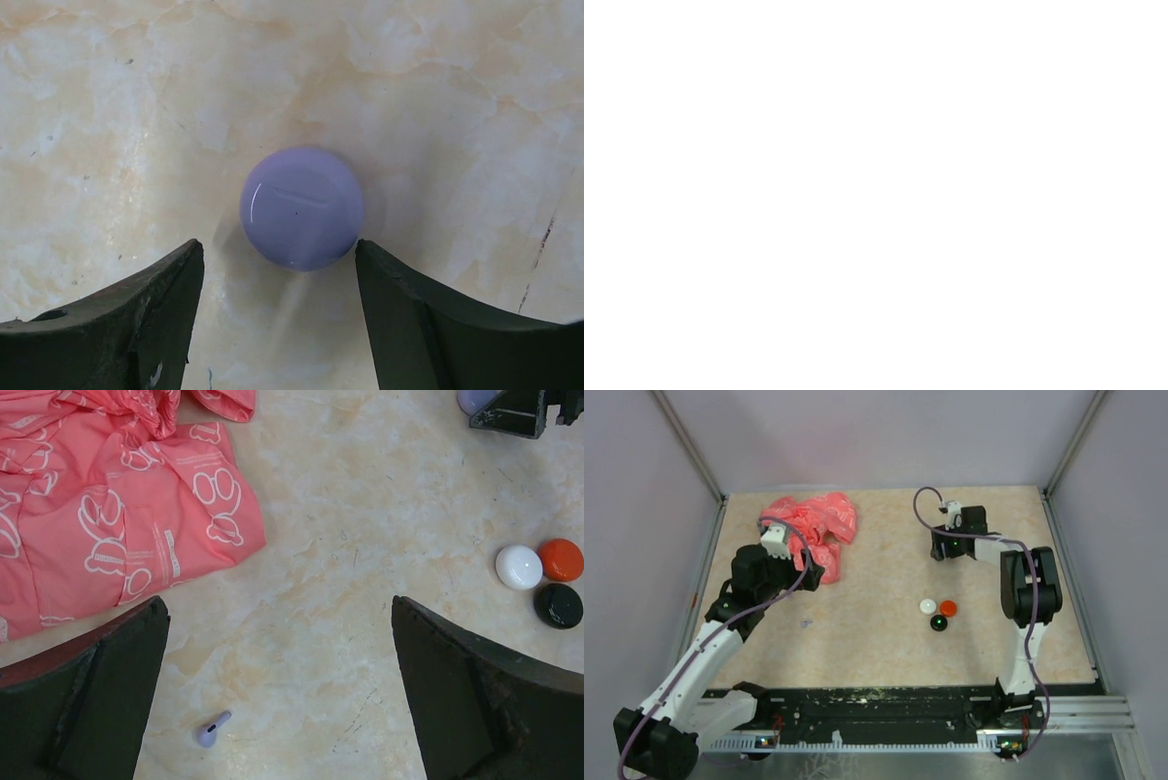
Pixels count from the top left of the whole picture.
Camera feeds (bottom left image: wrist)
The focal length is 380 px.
(1) Side offset from my fingertips to the pale purple earbud seen at (x=212, y=727)? Report lengths in centimetres. Tell me briefly.
Solution: Around 5.4cm left.
(2) how far left or right do the fingers have to go to be in line with the white disc seen at (x=517, y=566)
Report lengths in centimetres. Tell me briefly.
Solution: Around 24.8cm right.
(3) What is the depth value of the white disc seen at (x=517, y=566)? Report lengths in centimetres. Tell me briefly.
Solution: Estimated at 39.4cm.
(4) Under 8cm from my fingertips to the pink sheet seen at (x=79, y=499)?
Solution: Nope.
